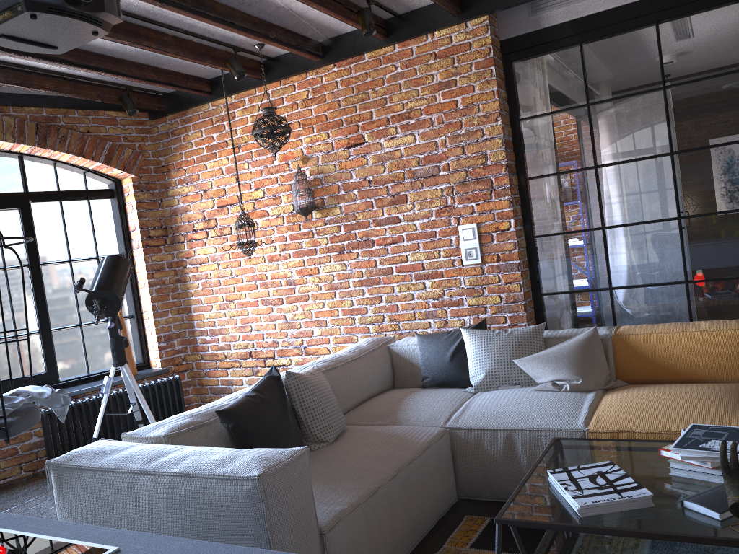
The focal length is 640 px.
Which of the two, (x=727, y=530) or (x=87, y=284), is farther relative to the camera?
(x=87, y=284)

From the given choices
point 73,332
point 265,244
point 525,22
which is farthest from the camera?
point 73,332

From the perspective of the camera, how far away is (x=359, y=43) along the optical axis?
4.28 metres

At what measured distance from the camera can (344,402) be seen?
354 cm

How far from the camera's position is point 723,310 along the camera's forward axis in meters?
3.64

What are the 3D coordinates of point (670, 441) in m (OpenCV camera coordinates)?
(1.10, 0.59, 2.35)

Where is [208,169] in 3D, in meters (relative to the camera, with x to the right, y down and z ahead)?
(-1.29, -0.89, 5.11)

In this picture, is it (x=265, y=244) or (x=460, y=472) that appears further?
(x=265, y=244)

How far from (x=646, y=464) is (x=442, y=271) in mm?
2220

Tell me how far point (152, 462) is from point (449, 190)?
2.62 metres

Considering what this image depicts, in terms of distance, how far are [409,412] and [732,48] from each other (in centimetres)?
264

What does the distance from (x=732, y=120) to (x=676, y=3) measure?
73cm

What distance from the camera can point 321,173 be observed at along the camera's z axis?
4595 mm

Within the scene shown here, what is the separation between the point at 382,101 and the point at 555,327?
6.15 ft

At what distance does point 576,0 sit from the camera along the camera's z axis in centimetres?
380

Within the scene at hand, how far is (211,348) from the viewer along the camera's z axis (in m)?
5.30

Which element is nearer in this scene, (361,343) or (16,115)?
(361,343)

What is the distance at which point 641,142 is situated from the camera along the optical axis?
3.75 metres

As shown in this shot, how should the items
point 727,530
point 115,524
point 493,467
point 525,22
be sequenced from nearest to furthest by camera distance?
1. point 727,530
2. point 115,524
3. point 493,467
4. point 525,22

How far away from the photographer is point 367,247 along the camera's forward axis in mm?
4482

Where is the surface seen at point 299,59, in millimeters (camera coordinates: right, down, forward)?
(-497, -1567, 4522)

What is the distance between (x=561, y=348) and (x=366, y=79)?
223 centimetres

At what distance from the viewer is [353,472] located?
2.56 metres
